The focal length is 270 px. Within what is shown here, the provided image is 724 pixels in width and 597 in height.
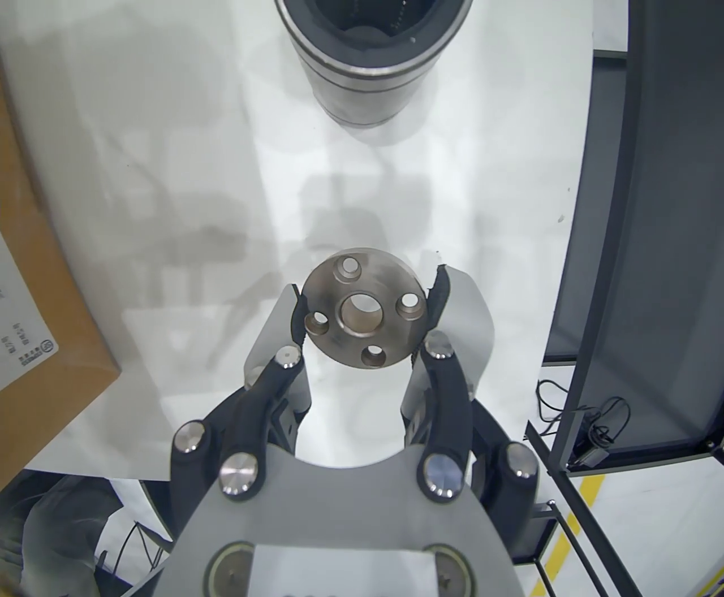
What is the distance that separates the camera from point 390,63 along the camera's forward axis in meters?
0.065

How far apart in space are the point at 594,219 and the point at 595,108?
26.7 centimetres

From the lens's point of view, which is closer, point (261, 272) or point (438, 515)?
point (438, 515)

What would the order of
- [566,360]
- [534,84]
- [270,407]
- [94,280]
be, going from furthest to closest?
[566,360] → [94,280] → [534,84] → [270,407]

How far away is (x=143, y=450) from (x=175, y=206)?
0.213m

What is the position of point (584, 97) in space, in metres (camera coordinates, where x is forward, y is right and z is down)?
(0.121, 0.117, -0.096)

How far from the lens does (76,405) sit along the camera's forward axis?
0.149 m

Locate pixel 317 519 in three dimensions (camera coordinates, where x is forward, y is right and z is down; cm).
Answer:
(5.1, -0.7, 4.5)

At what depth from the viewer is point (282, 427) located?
81 mm

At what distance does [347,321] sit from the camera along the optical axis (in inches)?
4.84

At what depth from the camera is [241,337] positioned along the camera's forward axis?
176mm

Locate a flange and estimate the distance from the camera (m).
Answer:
[390, 332], 0.117 m

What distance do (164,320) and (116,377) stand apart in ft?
0.195

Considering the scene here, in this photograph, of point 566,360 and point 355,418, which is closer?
point 355,418

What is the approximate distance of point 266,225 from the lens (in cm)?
14.9

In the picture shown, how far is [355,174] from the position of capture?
0.454ft

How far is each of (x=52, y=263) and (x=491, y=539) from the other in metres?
0.231

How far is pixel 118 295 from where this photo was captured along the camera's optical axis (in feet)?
0.546
